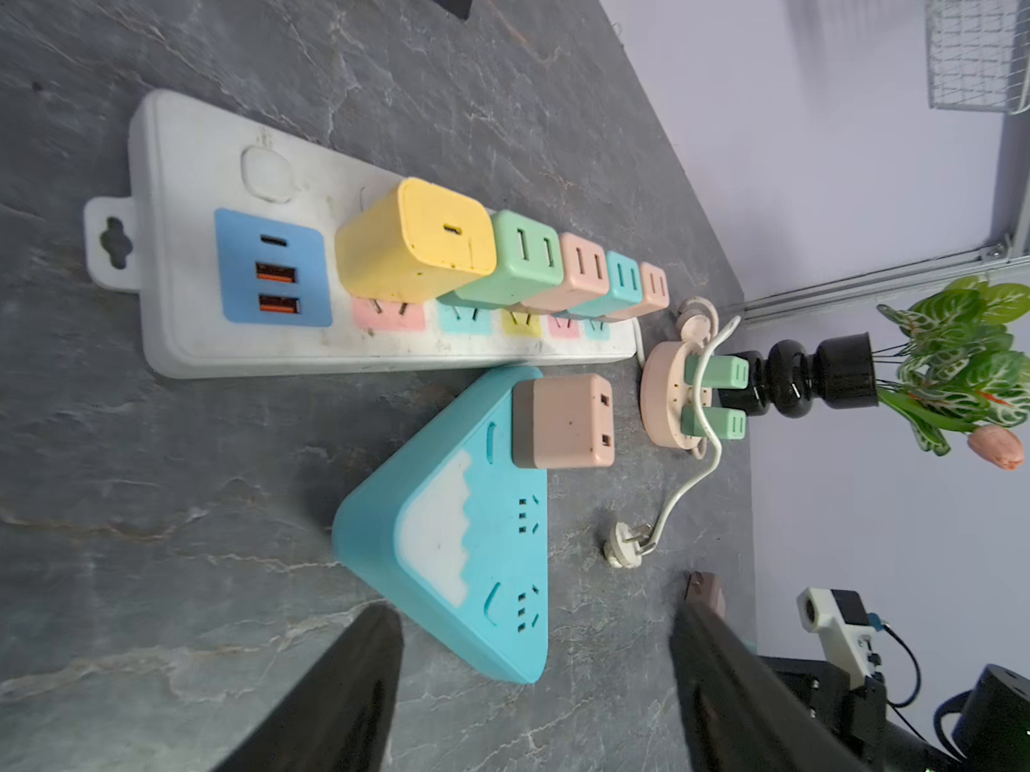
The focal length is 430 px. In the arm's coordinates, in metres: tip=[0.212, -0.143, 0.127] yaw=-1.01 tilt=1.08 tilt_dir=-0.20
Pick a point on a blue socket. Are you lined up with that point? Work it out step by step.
Blue socket: at (461, 534)
Spot straight below the gripper: (290, 568)
Error right in the image ≈ 0.043 m
Error up in the image ≈ 0.011 m
Image right, in the arm's axes = (cos(yaw), sin(yaw)) = (cos(-1.01), sin(-1.01)) = (0.532, -0.847)
Image up, in the arm's axes = (-sin(yaw), cos(yaw)) = (0.847, 0.532)
Move = error right * image right + error up * image up = 0.043 * (0.532, -0.847) + 0.011 * (0.847, 0.532) = (0.032, -0.031) m
Target = tip + move = (0.212, -0.143) + (0.032, -0.031) = (0.244, -0.174) m
Distance to move = sqrt(0.032^2 + (-0.031)^2) = 0.045 m
Lined up (within 0.02 m)? 0.045 >= 0.02, so no
